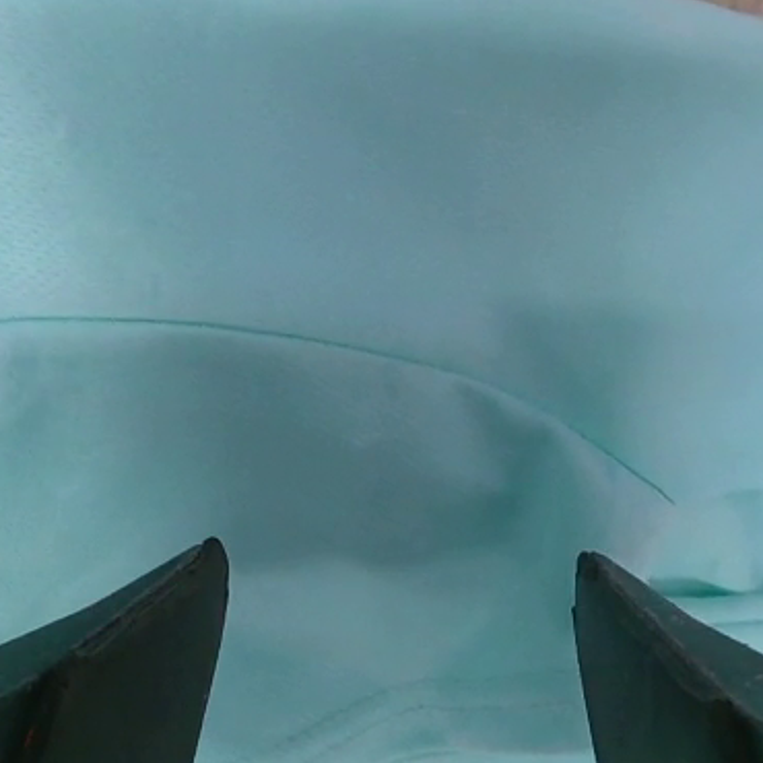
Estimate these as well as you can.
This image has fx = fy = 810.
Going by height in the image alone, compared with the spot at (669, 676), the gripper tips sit higher.
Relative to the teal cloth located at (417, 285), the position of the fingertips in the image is lower.
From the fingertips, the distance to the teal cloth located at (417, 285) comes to 5.9cm.
